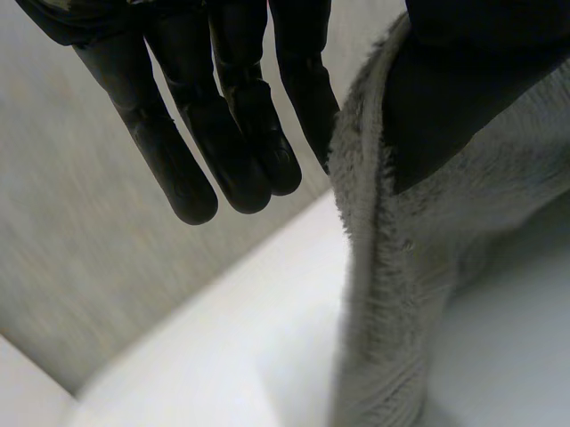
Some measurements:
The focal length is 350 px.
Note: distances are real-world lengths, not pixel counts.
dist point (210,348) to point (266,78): 46.8 cm.
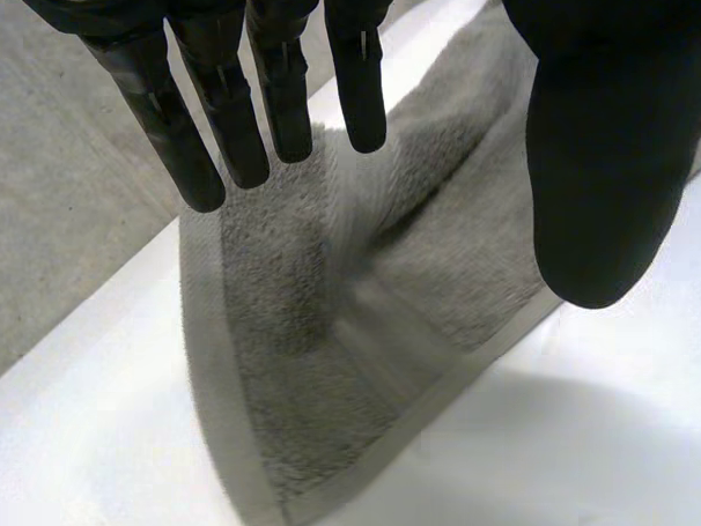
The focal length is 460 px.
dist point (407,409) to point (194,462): 10.3 cm.
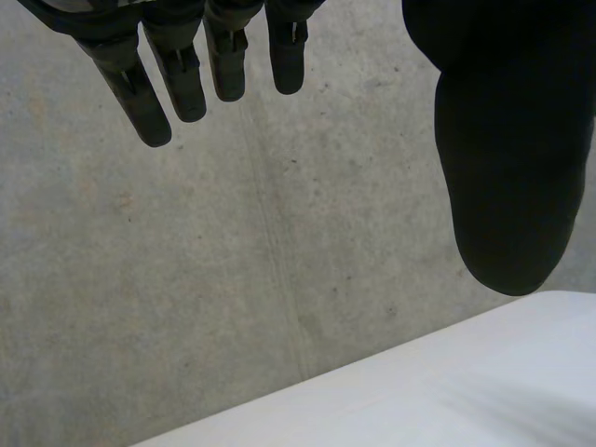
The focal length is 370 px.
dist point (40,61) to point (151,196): 28.7 cm.
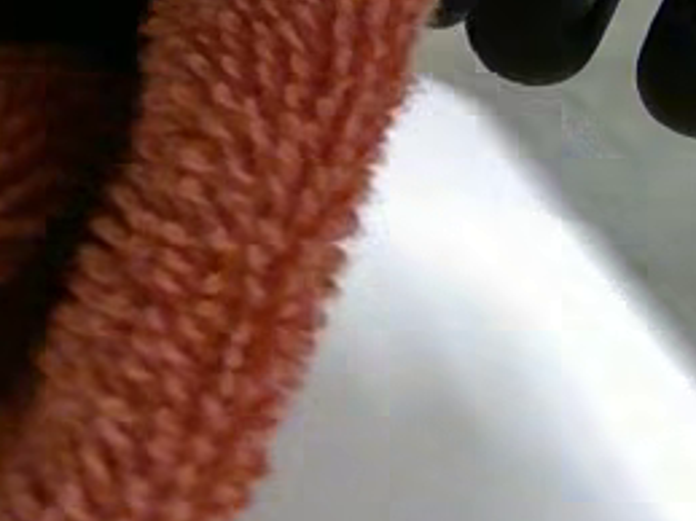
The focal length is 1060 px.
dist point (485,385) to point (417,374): 1.6 cm.
